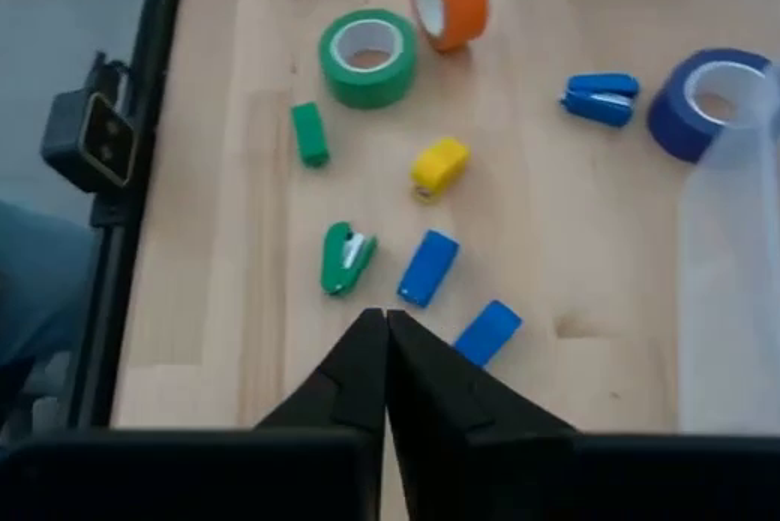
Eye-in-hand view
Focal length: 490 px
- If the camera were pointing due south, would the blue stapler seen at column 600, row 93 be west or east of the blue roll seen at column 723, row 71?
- East
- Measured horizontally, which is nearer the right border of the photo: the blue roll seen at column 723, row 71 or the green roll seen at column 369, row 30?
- The blue roll
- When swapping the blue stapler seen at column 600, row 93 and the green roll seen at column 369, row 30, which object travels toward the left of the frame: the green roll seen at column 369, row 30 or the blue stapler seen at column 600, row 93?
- The blue stapler
